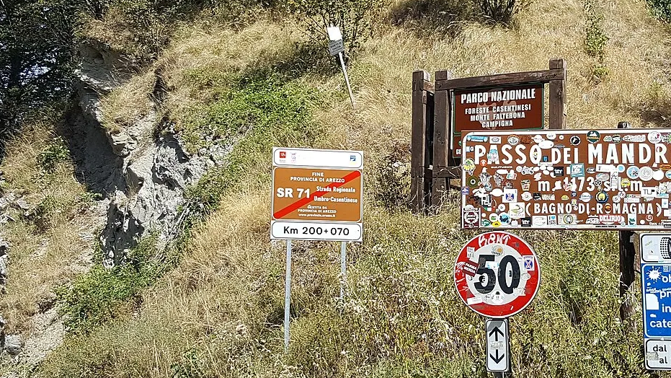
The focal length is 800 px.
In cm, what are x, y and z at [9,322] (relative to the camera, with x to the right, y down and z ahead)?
(-725, 296, 1847)

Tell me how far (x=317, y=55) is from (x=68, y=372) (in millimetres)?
9435

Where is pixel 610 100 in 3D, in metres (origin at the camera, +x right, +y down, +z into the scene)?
(5.88, -1.89, 16.68)

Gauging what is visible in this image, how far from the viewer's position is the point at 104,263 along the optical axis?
1868 centimetres

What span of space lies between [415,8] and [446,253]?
12.6 m

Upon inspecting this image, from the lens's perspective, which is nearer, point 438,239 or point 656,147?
point 656,147

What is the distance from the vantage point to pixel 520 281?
6526 mm

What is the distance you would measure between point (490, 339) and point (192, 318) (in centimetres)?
631

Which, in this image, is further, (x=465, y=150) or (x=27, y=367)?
(x=27, y=367)

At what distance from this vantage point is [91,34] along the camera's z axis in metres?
23.5

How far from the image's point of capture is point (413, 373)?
743 cm

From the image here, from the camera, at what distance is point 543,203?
727cm

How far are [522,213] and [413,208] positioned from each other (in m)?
5.73

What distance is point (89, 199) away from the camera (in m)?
22.2

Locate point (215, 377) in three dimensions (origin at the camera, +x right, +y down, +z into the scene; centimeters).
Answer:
(-147, 233, 1010)

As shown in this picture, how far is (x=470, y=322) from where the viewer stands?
25.9 ft

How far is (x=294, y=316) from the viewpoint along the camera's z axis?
10891 mm

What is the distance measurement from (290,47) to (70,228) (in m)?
7.43

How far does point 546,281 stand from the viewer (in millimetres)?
8171

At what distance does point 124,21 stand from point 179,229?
9670mm

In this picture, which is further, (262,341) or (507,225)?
(262,341)

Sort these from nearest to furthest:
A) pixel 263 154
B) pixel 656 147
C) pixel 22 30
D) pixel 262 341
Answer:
pixel 656 147 < pixel 262 341 < pixel 263 154 < pixel 22 30

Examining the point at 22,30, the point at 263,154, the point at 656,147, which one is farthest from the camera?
the point at 22,30
